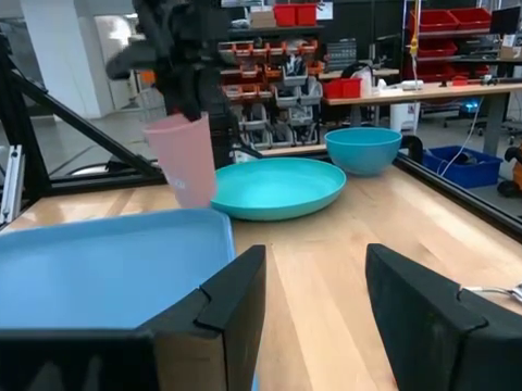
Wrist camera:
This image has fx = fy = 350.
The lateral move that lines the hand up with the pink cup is 0.131 metres to the left.
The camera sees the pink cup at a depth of 0.436 metres.
